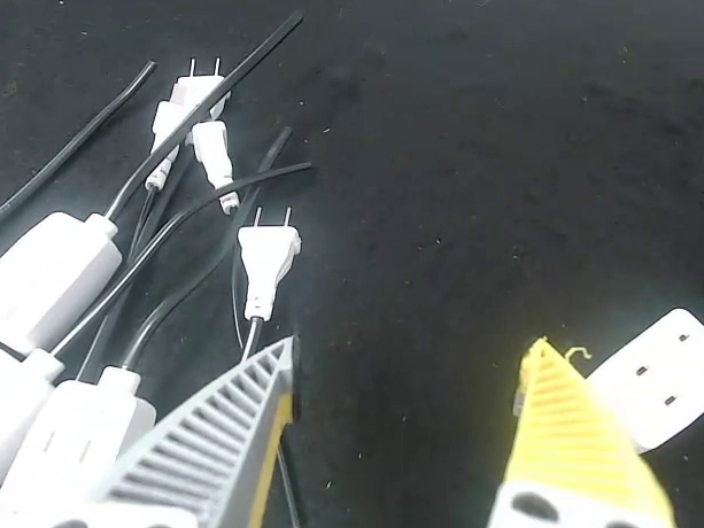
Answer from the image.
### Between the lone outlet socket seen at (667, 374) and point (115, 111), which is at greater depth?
Point (115, 111).

